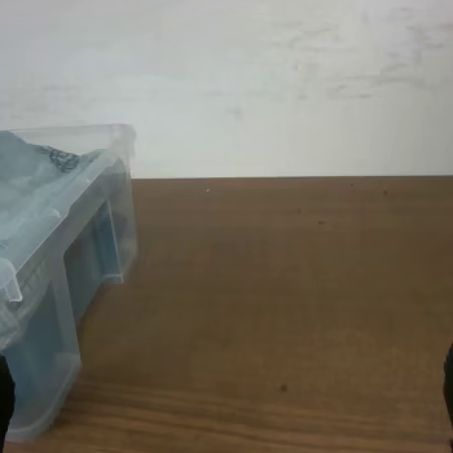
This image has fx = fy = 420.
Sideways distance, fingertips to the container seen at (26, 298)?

Left: 10.6 centimetres.

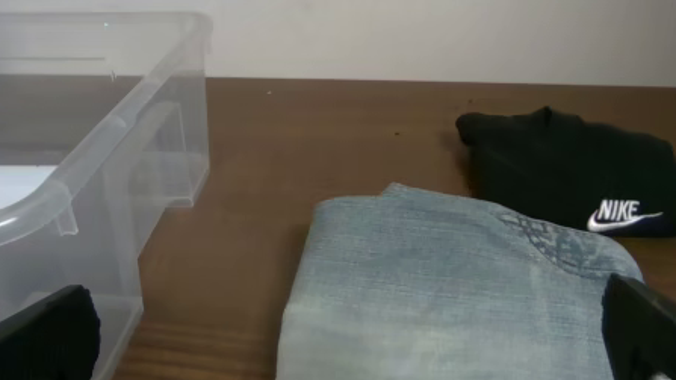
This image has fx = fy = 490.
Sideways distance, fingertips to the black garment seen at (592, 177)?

Right: 20.3 centimetres.

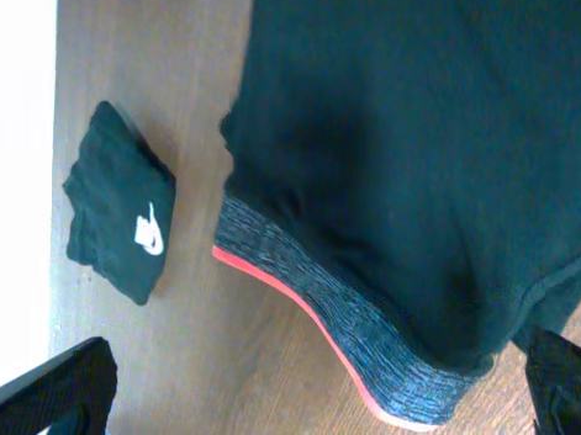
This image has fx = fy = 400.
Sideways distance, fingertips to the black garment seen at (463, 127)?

Right: 6.5 centimetres.

